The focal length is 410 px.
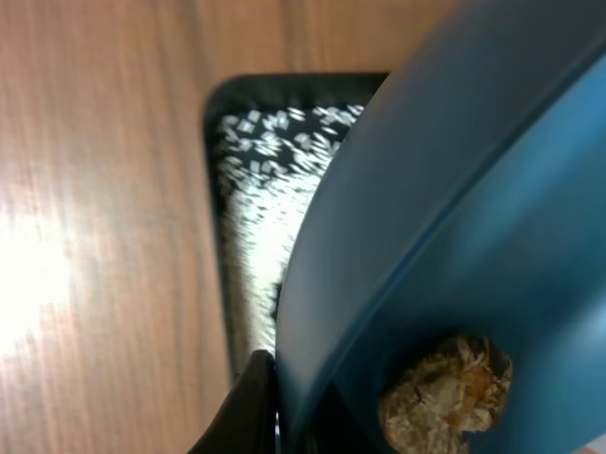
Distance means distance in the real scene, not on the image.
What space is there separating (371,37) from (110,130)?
170 mm

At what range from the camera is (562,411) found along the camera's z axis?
17.5cm

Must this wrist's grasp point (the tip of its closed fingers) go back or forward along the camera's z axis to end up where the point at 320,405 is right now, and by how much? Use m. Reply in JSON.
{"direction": "back", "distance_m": 0.029}

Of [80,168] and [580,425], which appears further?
[80,168]

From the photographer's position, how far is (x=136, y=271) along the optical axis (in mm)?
229

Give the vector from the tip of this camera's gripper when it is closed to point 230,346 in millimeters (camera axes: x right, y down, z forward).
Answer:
(-39, 38, 150)

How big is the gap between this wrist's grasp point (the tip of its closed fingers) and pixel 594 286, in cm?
14.0

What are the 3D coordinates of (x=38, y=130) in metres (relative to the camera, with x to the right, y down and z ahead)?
(-0.141, -0.052, 0.211)

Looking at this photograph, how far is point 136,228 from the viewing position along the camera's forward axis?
0.228 m

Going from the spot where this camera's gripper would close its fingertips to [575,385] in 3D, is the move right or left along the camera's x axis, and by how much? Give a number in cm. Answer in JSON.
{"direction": "right", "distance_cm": 11.8}

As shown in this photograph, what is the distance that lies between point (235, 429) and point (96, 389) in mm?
208

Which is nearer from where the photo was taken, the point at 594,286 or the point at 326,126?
the point at 594,286

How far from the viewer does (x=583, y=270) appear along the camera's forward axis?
0.533 ft

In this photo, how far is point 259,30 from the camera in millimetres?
243

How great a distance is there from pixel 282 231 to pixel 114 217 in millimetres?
96

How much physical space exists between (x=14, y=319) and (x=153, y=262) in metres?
0.078

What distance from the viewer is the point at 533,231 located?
0.142 meters

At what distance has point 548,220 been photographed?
0.467 ft

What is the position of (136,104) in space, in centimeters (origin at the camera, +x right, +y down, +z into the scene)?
(-9.3, -6.9, 22.5)

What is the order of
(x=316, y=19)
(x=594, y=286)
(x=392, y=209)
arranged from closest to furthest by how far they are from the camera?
(x=392, y=209) < (x=594, y=286) < (x=316, y=19)

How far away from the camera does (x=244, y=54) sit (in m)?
0.241

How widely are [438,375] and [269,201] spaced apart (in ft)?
0.448

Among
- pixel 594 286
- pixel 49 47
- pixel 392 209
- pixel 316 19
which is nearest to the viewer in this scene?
pixel 392 209

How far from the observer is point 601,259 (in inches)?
6.35

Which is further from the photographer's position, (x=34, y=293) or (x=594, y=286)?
(x=34, y=293)

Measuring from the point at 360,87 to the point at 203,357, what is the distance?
0.193 m

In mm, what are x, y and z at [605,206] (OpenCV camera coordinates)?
(107, -7, 149)
